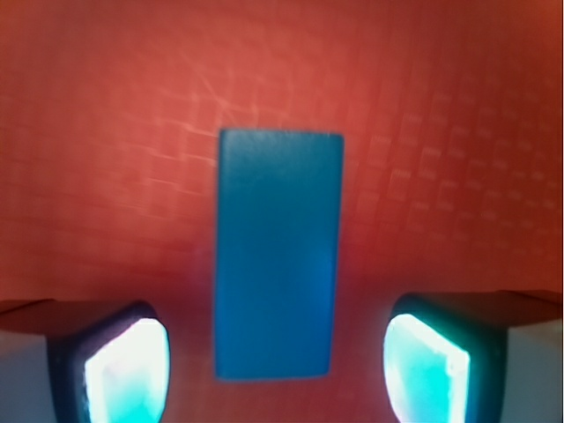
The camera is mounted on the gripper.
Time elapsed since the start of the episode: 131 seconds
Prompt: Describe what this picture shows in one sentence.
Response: A blue rectangular block lies on a red textured surface between two gripper fingers with bright, glowing tips.

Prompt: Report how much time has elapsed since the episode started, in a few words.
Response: 131 seconds

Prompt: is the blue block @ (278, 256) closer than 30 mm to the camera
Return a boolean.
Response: False

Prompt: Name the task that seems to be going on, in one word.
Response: Grasping

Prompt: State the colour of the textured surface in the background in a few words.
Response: Red

